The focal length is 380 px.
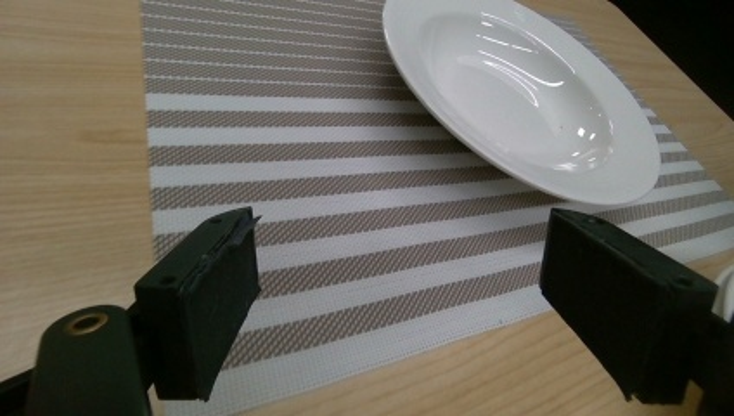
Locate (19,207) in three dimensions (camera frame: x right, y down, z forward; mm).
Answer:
(-127, 0, 136)

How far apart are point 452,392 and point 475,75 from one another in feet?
0.738

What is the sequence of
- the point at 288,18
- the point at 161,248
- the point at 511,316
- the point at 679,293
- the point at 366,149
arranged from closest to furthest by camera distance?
the point at 679,293 → the point at 161,248 → the point at 511,316 → the point at 366,149 → the point at 288,18

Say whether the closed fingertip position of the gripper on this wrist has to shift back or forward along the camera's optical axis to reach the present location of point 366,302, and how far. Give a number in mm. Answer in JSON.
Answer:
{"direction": "forward", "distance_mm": 50}

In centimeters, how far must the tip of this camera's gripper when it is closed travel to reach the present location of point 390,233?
7.4

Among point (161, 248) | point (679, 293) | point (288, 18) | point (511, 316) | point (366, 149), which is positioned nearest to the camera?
point (679, 293)

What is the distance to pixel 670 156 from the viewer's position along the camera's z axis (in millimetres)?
341

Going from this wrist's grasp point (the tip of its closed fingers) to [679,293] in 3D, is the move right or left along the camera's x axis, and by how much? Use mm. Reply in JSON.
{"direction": "right", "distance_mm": 42}

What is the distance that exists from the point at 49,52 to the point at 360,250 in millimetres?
173

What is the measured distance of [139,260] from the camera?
0.461 feet

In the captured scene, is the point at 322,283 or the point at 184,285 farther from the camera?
the point at 322,283

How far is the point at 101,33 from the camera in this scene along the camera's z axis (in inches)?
7.55

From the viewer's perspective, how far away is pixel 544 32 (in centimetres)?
30.8

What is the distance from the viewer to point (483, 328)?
6.95 inches

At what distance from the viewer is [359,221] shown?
0.185 meters

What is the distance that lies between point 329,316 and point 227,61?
154 millimetres

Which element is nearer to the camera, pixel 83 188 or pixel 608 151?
pixel 83 188

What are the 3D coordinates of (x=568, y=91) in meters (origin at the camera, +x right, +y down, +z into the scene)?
(0.159, -0.093, 0.295)

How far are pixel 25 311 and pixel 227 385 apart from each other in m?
0.069

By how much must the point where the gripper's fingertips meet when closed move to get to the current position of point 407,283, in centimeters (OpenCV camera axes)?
(0.9, 2.8, 6.2)

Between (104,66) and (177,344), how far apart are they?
17.7 cm

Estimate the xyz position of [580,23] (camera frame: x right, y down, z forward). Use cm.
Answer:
(25.8, -22.3, 45.0)

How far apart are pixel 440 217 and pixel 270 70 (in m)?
0.130

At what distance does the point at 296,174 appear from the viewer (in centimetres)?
18.7

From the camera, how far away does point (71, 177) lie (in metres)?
0.148

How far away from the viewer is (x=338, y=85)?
0.234 metres

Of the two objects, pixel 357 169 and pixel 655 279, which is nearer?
pixel 655 279
